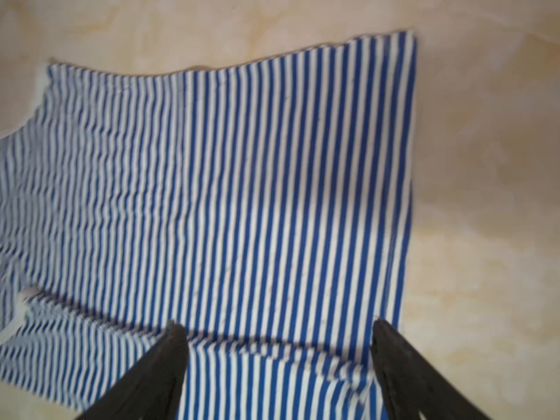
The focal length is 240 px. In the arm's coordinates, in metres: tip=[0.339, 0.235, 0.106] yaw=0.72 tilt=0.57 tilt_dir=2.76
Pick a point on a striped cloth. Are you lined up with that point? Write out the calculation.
Striped cloth: pixel (202, 198)
Going straight down, the gripper lands at: (309, 275)
Error right in the picture ≈ -0.091 m
Error up in the picture ≈ 0.056 m
Picture right, in the arm's axes = (cos(yaw), sin(yaw)) = (cos(0.72), sin(0.72)) = (0.752, 0.659)
Picture up, in the arm's axes = (-sin(yaw), cos(yaw)) = (-0.659, 0.752)
Move = error right * picture right + error up * picture up = -0.091 * (0.752, 0.659) + 0.056 * (-0.659, 0.752) = (-0.105, -0.018) m
Target = tip + move = (0.339, 0.235) + (-0.105, -0.018) = (0.234, 0.217) m
Length of the move = sqrt((-0.105)^2 + (-0.018)^2) = 0.107 m
Lined up (within 0.02 m)? 0.107 >= 0.02, so no
